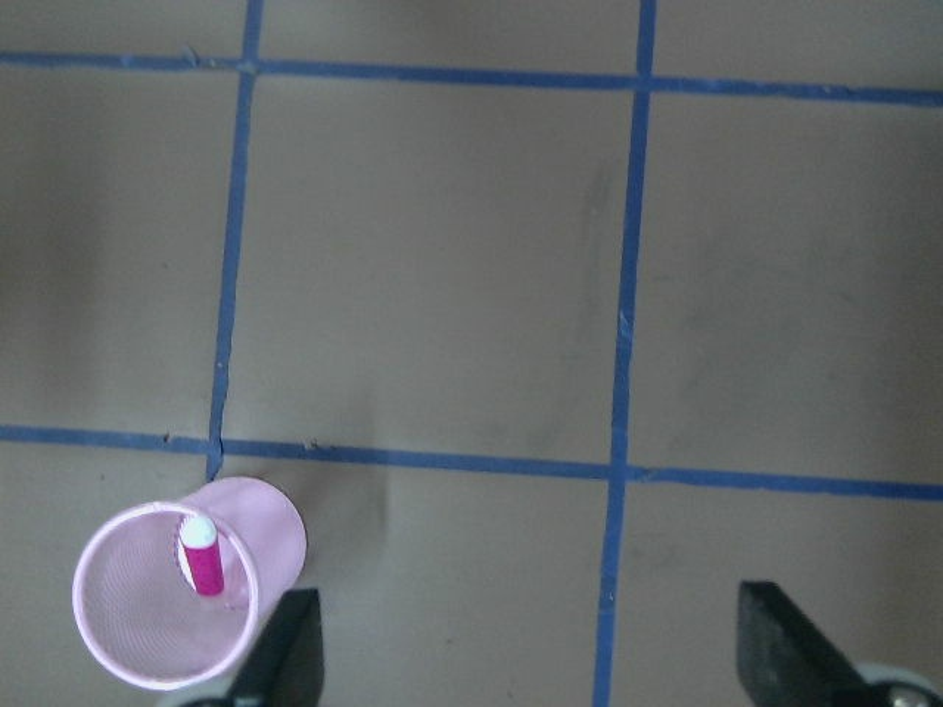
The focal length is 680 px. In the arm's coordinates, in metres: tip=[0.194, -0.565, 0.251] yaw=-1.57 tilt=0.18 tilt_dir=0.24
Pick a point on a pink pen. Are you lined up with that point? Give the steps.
Pink pen: at (198, 530)
Spot straight below the gripper: (516, 483)
Offset right in the image ≈ -0.144 m
Offset up in the image ≈ -0.006 m
Image right, in the arm's axes = (cos(yaw), sin(yaw)) = (cos(-1.57), sin(-1.57)) = (0.001, -1.000)
Image up, in the arm's axes = (-sin(yaw), cos(yaw)) = (1.000, 0.001)
Move = offset right × image right + offset up × image up = -0.144 × (0.001, -1.000) + (-0.006) × (1.000, 0.001) = (-0.006, 0.144) m
Target = tip + move = (0.194, -0.565) + (-0.006, 0.144) = (0.188, -0.421) m
Distance to move = √((-0.006)² + 0.144²) = 0.144 m
Lined up (within 0.02 m)? 0.144 ≥ 0.02, so no
